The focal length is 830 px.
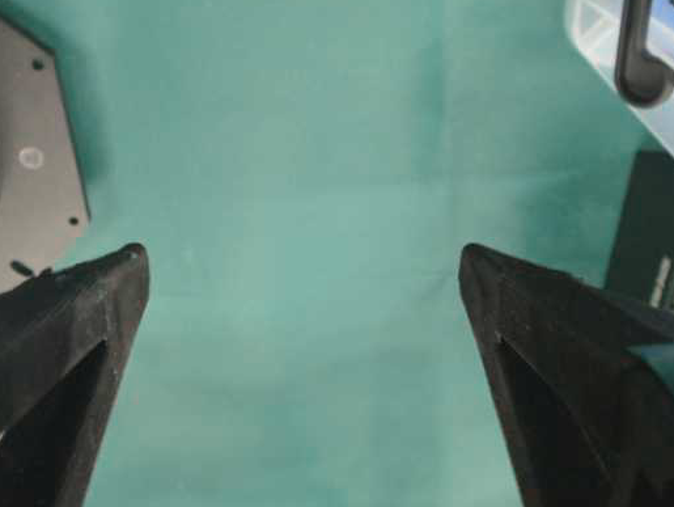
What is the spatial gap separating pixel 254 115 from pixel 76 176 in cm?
9.0

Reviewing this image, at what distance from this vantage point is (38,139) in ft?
1.25

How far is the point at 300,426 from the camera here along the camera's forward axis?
0.51m

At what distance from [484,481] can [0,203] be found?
13.44 inches

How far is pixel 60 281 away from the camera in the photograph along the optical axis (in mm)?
134

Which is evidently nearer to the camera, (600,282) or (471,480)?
(600,282)

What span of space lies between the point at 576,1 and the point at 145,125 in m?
0.21

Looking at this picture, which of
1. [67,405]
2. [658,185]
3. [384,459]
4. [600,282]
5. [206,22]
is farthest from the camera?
[384,459]

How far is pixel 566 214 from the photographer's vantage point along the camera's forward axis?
44.7 cm

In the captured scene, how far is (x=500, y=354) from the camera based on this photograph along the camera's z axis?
14.4 cm

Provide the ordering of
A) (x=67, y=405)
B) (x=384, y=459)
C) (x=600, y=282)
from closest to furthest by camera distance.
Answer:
1. (x=67, y=405)
2. (x=600, y=282)
3. (x=384, y=459)

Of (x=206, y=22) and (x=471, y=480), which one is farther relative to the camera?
(x=471, y=480)

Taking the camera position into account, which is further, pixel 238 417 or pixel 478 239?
pixel 238 417

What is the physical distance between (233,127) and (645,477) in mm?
334

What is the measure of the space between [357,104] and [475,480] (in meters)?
0.27

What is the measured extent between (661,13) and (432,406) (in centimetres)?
28.2

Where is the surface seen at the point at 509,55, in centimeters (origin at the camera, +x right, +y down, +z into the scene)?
(8.2, -9.4, 39.8)

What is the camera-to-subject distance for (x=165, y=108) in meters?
0.40

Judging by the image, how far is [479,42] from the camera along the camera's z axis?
39.4 centimetres

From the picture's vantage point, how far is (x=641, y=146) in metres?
0.43

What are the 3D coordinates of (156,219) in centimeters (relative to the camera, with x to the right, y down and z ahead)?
(-9.3, -1.8, 42.6)

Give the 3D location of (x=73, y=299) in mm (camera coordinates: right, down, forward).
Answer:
(-40, 7, 125)

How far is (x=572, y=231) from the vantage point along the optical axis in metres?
0.45
